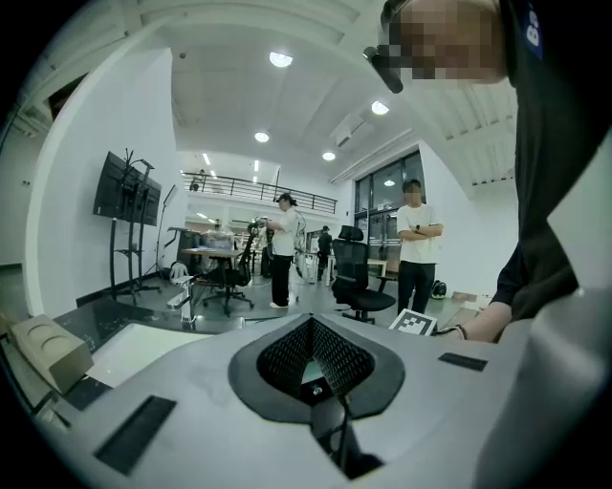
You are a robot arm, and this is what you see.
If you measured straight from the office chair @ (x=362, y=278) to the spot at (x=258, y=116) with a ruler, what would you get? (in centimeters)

About 590.6 cm

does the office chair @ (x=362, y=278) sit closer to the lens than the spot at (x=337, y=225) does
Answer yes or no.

Yes

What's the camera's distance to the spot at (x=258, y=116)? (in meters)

About 3.917 m

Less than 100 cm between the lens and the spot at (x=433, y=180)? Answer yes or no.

No

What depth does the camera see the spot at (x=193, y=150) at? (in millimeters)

About 4610 mm

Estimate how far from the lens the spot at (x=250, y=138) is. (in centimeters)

About 479.9 cm

